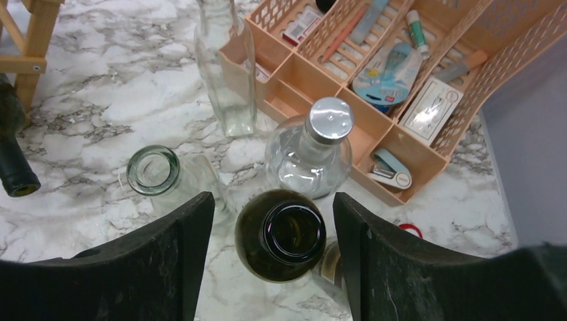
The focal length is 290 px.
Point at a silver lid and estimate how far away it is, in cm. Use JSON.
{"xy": [329, 122], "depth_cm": 20.2}
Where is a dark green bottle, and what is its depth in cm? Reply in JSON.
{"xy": [20, 182], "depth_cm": 31.7}
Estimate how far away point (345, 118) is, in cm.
20.4
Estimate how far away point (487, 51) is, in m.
0.480
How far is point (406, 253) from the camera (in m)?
0.072
